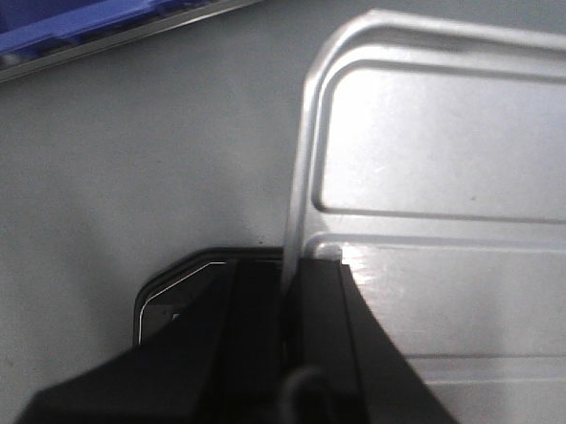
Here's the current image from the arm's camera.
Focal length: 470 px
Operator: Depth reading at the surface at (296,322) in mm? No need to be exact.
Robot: 99
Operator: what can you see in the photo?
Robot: a silver tray with ridges, a black object with a rounded rim, part of a blue object with a silver edge, a grey surface and the dark gripper fingers.
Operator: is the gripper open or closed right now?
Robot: closed or nearly closed
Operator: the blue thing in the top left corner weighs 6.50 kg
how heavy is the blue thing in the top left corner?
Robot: 6.50 kg
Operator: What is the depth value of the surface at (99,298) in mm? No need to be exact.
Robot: 1029
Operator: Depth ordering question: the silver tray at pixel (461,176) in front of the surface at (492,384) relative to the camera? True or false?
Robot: True.
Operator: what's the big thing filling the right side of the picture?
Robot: a silver tray with ridges
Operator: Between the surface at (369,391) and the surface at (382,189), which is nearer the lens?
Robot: surface at (369,391)
